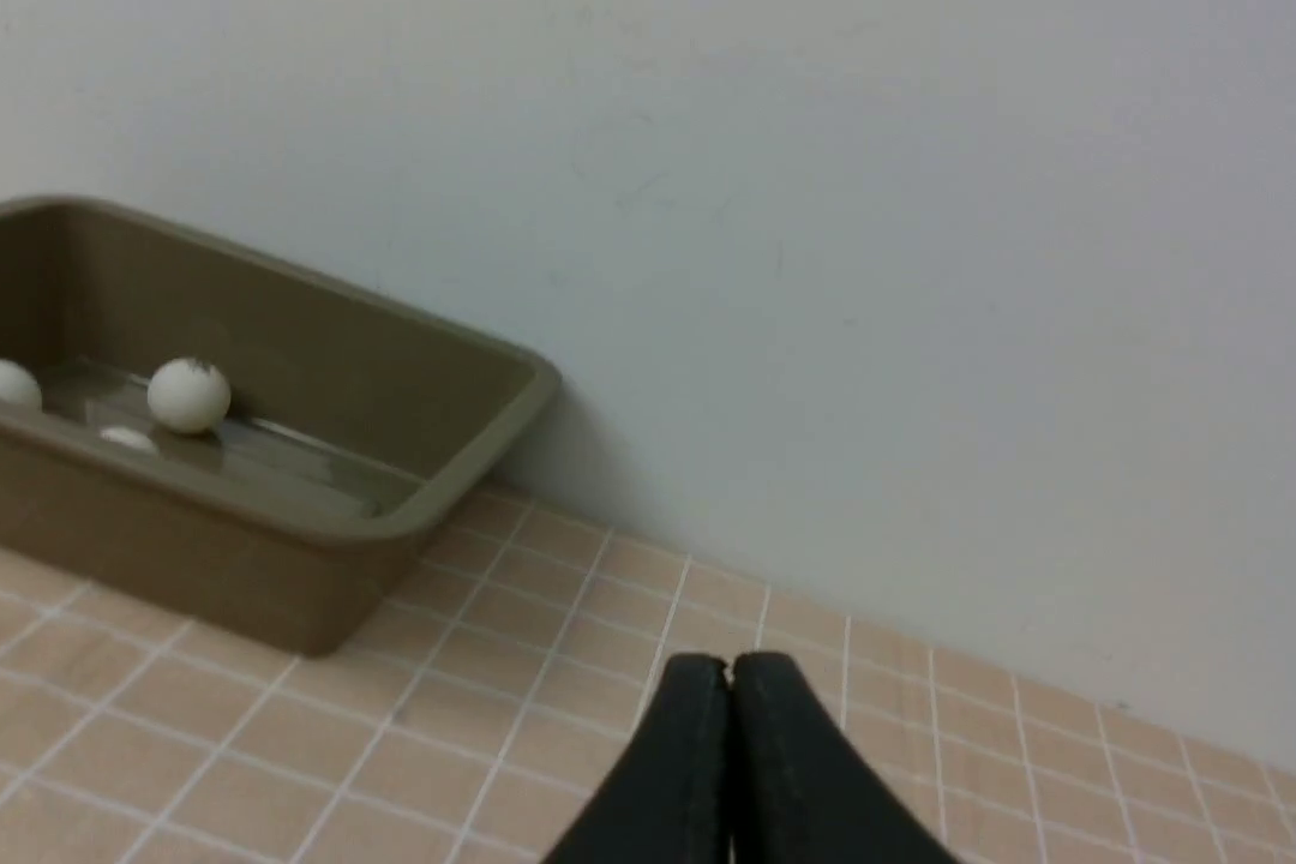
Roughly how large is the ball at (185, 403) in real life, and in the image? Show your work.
Real size ≈ 4.0 cm
Edges: (177, 430), (200, 360)
Apparent size = √((200 − 177)² + (430 − 360)²) = 74 px
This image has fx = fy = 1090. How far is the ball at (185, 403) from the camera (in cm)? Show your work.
Distance = focal length × real size / apparent size = 1090 × 4.0 / 74 = 58.9 cm
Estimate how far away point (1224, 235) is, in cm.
51.5
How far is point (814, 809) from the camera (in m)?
0.083
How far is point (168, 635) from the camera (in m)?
0.458
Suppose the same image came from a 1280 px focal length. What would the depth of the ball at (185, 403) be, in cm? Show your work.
Distance = focal length × real size / apparent size = 1280 × 4.0 / 74 = 69.2 cm
